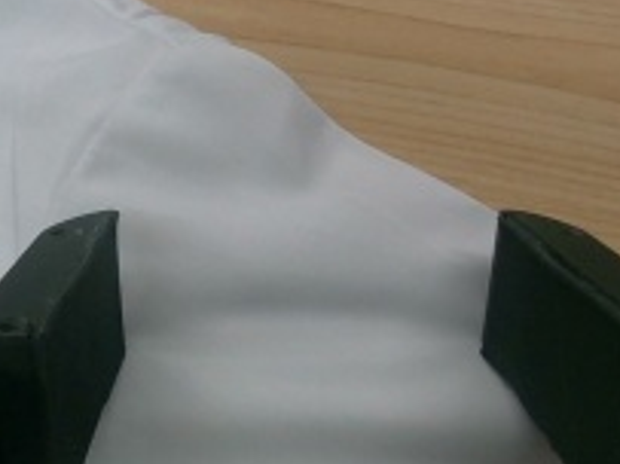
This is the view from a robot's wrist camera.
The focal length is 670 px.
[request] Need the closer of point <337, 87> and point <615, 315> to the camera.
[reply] Point <615, 315>
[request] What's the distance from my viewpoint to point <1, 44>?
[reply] 12.4cm
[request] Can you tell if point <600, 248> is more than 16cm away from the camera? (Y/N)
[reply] N
